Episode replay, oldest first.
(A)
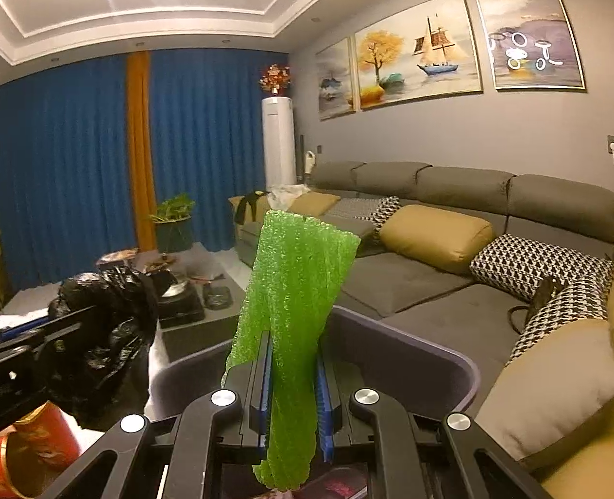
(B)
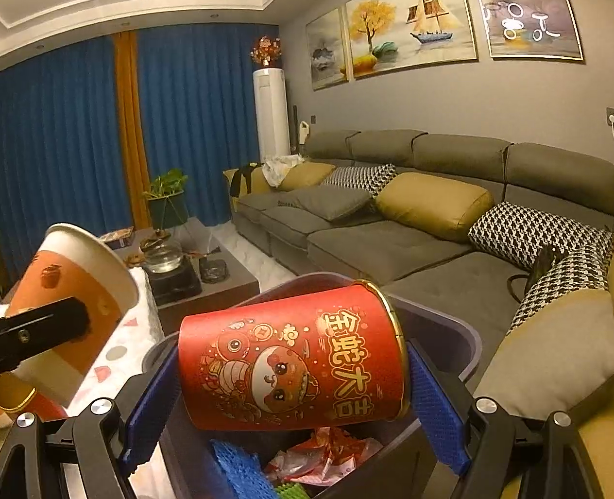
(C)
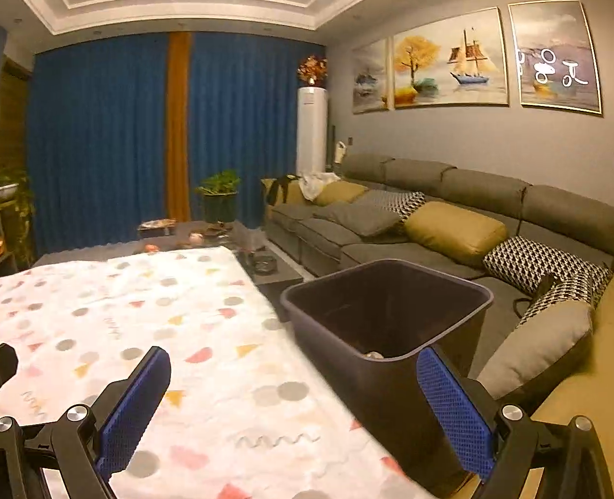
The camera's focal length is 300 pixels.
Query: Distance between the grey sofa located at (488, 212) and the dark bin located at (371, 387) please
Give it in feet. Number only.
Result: 5.8
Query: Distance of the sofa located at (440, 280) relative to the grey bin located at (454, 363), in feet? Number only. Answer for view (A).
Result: 3.8
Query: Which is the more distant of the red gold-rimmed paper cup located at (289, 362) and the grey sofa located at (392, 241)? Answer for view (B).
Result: grey sofa
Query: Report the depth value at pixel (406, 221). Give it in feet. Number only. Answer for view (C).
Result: 6.2
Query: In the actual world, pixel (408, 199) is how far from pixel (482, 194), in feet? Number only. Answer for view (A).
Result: 1.8
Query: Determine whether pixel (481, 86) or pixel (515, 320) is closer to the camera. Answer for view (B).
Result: pixel (515, 320)
